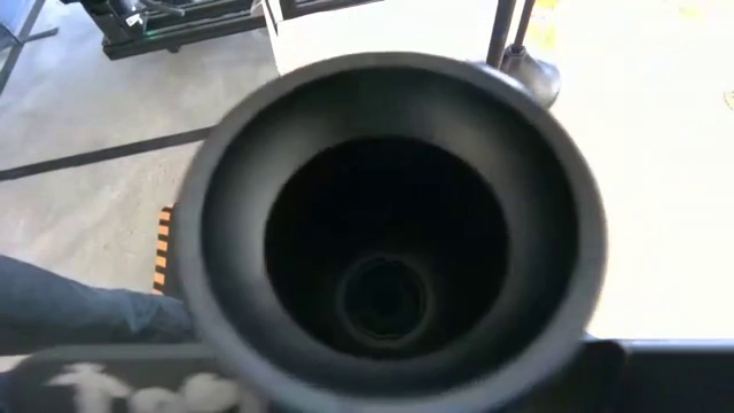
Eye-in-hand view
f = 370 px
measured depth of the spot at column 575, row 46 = 0.5m
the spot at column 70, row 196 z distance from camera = 1.5m
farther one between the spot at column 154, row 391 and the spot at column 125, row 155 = the spot at column 125, row 155
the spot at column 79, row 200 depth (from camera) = 1.5m
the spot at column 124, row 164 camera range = 1.5m
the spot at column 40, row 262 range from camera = 1.4m
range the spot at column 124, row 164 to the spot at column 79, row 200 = 0.2m
